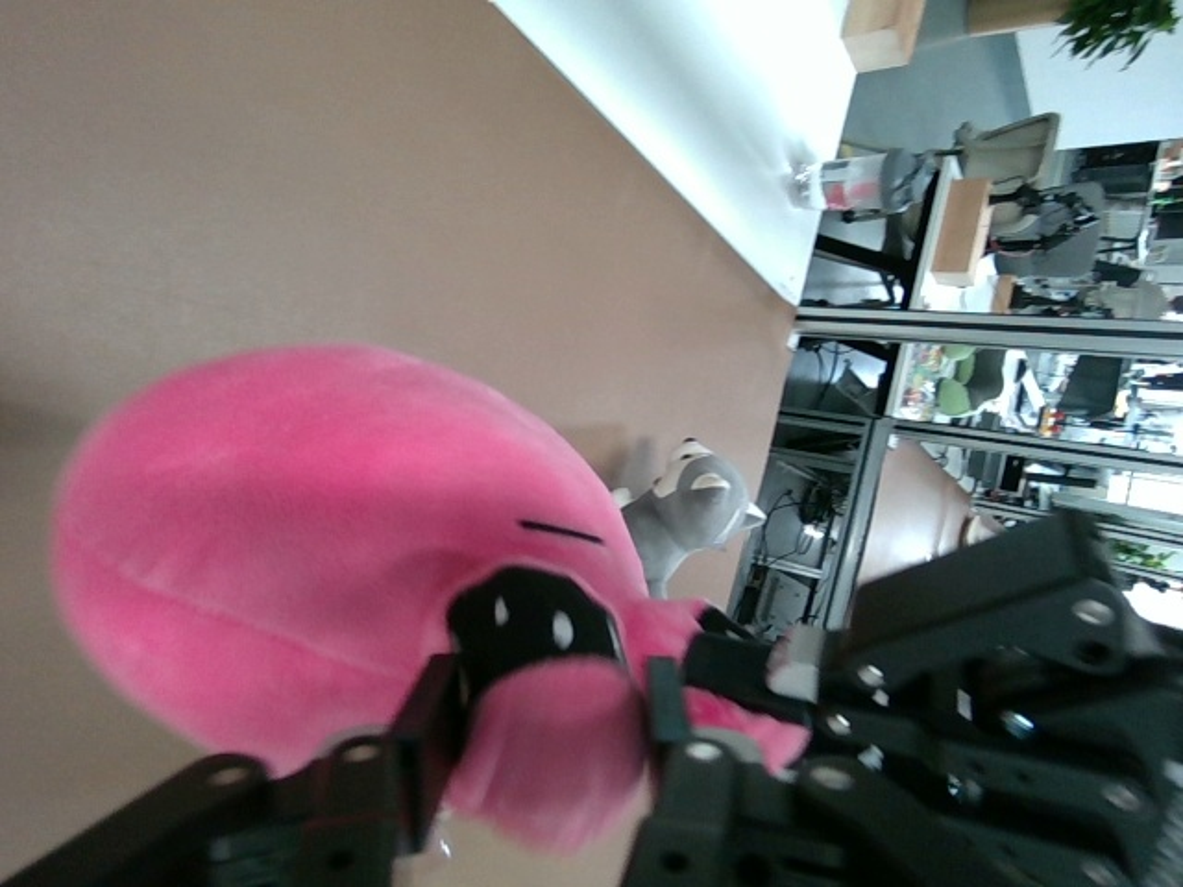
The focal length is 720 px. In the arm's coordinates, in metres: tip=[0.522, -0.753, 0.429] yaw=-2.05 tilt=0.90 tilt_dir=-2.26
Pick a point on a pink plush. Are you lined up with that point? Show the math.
Pink plush: at (278, 522)
Going straight down, the gripper lands at: (24, 454)
Gap right in the picture ≈ -0.027 m (measured in the arm's xy plane; from this camera angle, the point appears right of the landing spot)
Gap up in the picture ≈ 0.043 m (measured in the arm's xy plane; from this camera angle, the point appears below the landing spot)
Picture right, in the arm's axes = (cos(yaw), sin(yaw)) = (cos(-2.05), sin(-2.05)) = (-0.461, -0.887)
Picture up, in the arm's axes = (-sin(yaw), cos(yaw)) = (0.887, -0.461)
Move = gap right × picture right + gap up × picture up = -0.027 × (-0.461, -0.887) + 0.043 × (0.887, -0.461) = (0.051, 0.004) m
New position = tip + move = (0.522, -0.753) + (0.051, 0.004) = (0.573, -0.749) m
Distance to move = √(0.051² + 0.004²) = 0.051 m
Lined up (within 0.02 m)? 0.051 ≥ 0.02, so no
